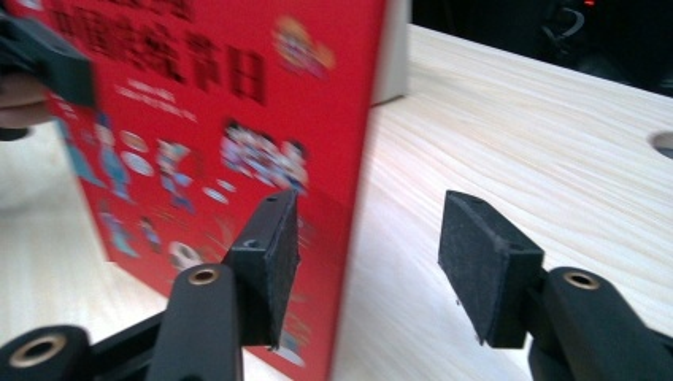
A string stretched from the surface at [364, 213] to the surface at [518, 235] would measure 19.9 cm.
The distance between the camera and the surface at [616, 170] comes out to 28.1 cm.
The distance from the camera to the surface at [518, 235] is 7.3 cm.
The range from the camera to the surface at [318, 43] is 9.2 cm.
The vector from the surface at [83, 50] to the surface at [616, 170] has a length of 36.5 cm.
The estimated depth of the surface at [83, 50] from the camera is 14.2 cm.
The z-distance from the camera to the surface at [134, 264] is 22.1 cm.
